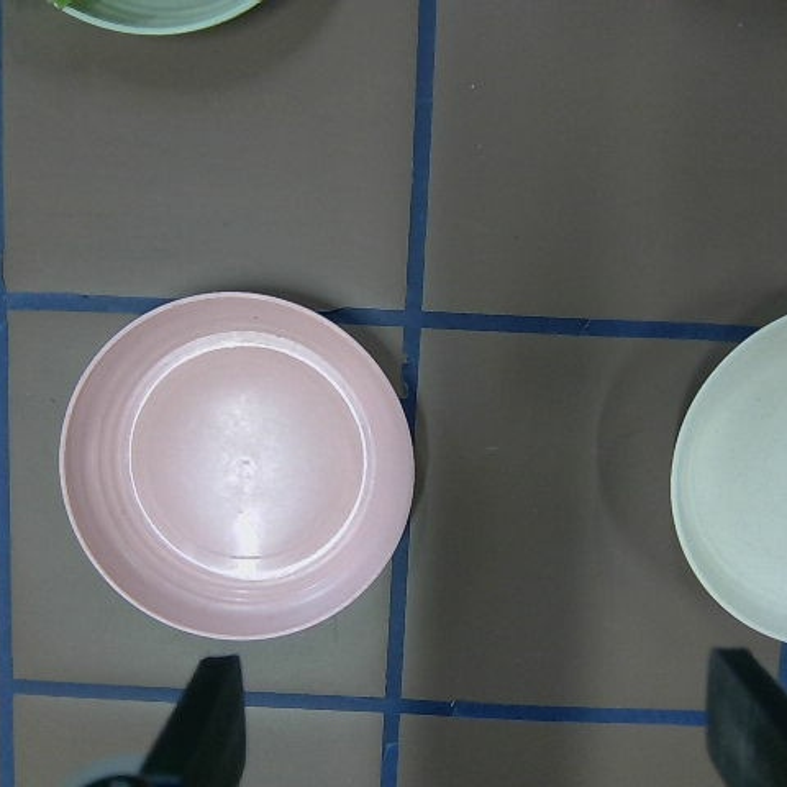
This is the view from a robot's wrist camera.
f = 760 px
**Question:** How far does the hand have to reach forward to get level with the pink plate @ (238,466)? Answer in mm. Return JSON.
**Answer:** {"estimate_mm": 298}

**Question:** Estimate the left/right move needed to align the gripper with the pink plate. Answer in mm. Return JSON. Positive means right.
**Answer:** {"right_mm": -119}

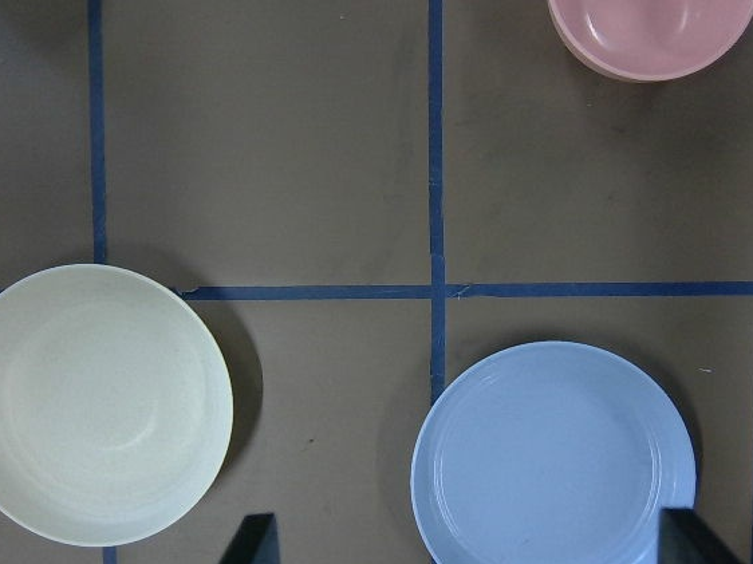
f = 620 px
**Question:** How far does the hand have to reach forward to get level with the blue plate @ (555,477)? Answer in mm. Return JSON.
**Answer:** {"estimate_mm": 291}

**Question:** Estimate the left/right move needed to align the gripper with the blue plate @ (555,477). Answer in mm. Return JSON. Use signs: + is right.
**Answer:** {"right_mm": 89}

